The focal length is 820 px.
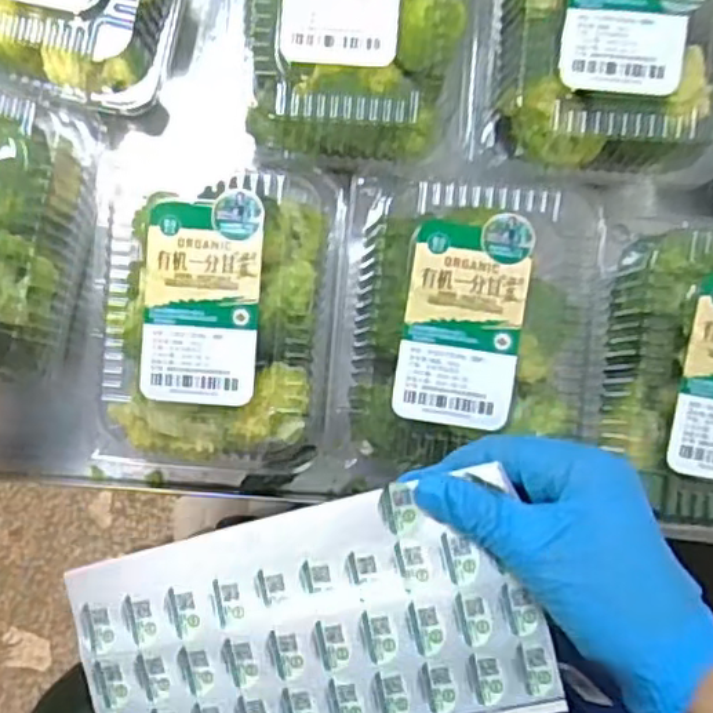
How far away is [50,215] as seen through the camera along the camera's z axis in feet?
1.53

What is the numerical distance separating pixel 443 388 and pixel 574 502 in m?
0.11

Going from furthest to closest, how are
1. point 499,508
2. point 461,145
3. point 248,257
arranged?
point 461,145 > point 248,257 > point 499,508

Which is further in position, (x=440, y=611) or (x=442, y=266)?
(x=442, y=266)

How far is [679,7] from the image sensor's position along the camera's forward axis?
463mm

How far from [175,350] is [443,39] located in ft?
0.72

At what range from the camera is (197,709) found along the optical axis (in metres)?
0.36

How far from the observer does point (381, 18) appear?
0.45m

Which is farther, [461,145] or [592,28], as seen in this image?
[461,145]

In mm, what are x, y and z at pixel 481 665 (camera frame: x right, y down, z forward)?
(55, 137, 361)

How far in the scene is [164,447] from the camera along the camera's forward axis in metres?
0.45

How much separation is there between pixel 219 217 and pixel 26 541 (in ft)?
3.75

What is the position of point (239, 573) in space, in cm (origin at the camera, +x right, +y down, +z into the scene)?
(-5.3, 9.8, 36.1)

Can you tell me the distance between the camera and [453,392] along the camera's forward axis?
1.439 ft

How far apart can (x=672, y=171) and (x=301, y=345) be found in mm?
249

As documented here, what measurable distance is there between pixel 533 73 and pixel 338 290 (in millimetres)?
167

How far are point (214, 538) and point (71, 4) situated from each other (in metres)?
0.30

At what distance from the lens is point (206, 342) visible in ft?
1.41

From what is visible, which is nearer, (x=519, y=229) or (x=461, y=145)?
(x=519, y=229)

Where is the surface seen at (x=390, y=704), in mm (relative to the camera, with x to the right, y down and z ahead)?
(15, 155, 358)

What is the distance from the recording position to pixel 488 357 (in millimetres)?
440

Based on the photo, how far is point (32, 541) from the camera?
4.498ft

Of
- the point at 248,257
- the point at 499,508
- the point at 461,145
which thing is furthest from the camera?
the point at 461,145
